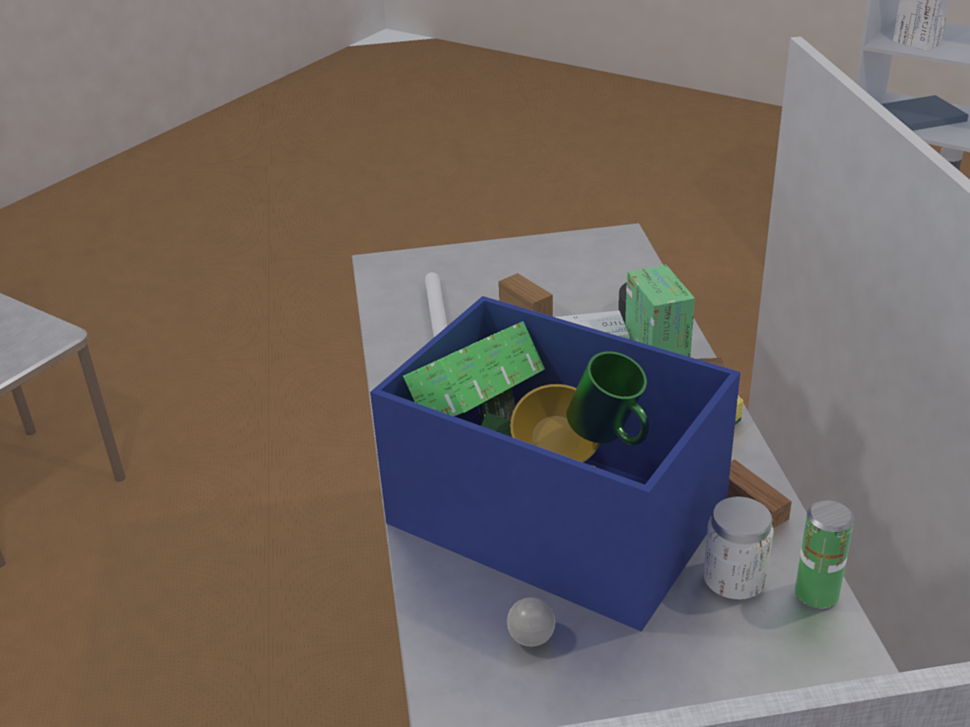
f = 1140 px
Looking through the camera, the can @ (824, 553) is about 4.4 ft away.
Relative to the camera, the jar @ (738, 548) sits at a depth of 4.4 ft.
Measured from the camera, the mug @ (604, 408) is 4.5 ft away.
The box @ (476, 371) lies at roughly 4.7 ft from the camera.
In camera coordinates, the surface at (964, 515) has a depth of 5.4 ft.
